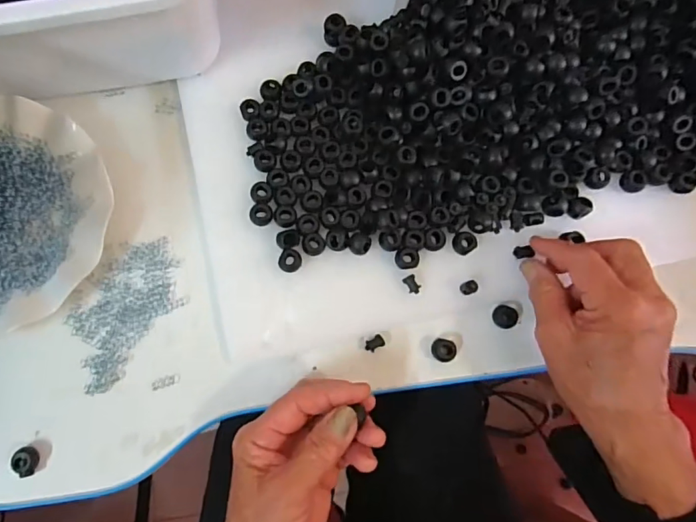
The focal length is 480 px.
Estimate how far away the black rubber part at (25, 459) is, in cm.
33.6
